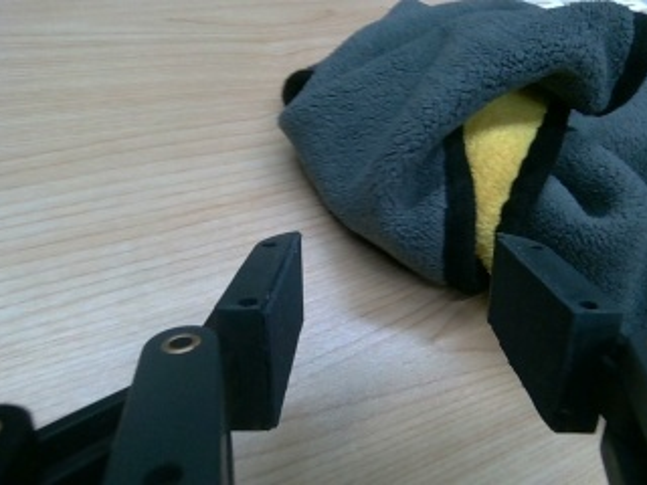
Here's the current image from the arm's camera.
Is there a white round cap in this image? Nope
Give a pixel on a grey cloth, and its distance along the optical axis in mm. column 534, row 150, 141 mm
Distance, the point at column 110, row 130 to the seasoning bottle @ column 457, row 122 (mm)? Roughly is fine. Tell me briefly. I can't spot any seasoning bottle.
